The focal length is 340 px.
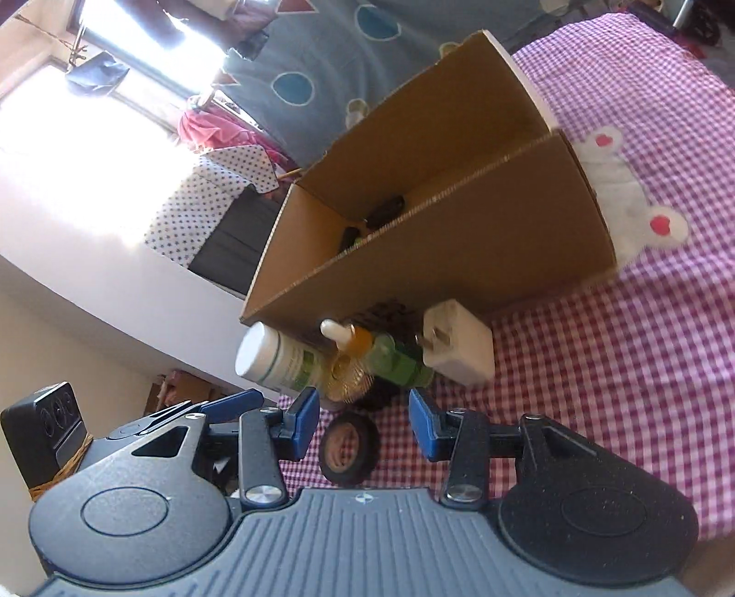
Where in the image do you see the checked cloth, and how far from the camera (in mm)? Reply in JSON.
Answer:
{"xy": [620, 322], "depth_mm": 158}

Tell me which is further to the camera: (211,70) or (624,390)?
(211,70)

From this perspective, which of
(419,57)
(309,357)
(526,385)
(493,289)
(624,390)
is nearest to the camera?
(624,390)

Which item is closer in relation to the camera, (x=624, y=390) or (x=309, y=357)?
(x=624, y=390)

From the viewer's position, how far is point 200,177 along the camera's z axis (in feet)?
3.613

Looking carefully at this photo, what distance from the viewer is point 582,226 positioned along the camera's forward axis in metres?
0.152

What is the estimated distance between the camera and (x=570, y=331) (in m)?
0.182

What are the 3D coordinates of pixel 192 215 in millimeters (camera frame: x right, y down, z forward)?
(-604, -346, 1059)

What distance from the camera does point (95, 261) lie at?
749mm

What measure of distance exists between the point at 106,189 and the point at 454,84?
1.833 meters

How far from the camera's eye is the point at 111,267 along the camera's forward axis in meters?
0.786

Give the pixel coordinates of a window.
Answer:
(69, 83)

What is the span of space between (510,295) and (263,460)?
7.73 inches

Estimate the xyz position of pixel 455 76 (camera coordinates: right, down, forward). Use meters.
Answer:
(0.085, -0.224, 0.258)

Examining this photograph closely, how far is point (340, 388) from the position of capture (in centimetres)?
26.2

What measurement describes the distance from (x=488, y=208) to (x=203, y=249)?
3.684ft

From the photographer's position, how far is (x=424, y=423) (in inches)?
3.94

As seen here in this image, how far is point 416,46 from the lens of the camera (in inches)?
42.92

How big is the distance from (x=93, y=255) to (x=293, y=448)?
3.364ft
